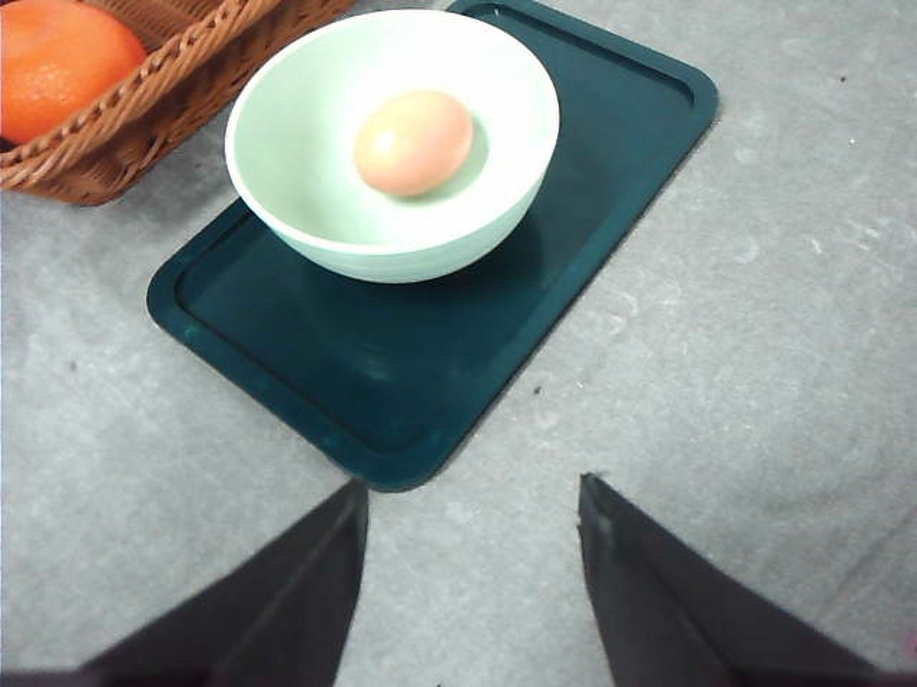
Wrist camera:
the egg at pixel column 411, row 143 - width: 5.4 centimeters
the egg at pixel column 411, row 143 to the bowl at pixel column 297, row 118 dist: 5.4 centimeters
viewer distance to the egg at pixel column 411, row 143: 28.3 centimeters
